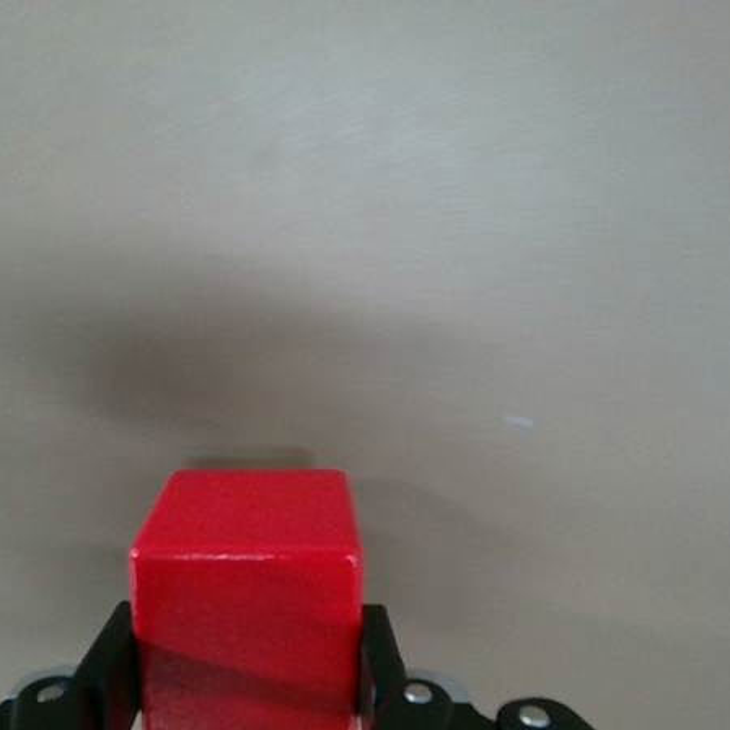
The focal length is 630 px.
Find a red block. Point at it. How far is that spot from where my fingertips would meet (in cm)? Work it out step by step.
Where the fingertips would meet: at (250, 636), depth ≈ 16.4 cm
Red block: at (243, 554), depth ≈ 13.5 cm
Ahead = object depth - fingertip depth = 13.5 - 16.4 = -2.9 cm
Right of the fingertips ≈ 0.0 cm
Down from the fingertips ≈ -2.9 cm
Distance = √(ahead² + right² + down²) = √((-2.9)² + 0.0² + (-2.9)²) = 4.1 cm
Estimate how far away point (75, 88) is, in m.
0.173
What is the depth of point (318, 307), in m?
0.189
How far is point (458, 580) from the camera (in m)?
0.213
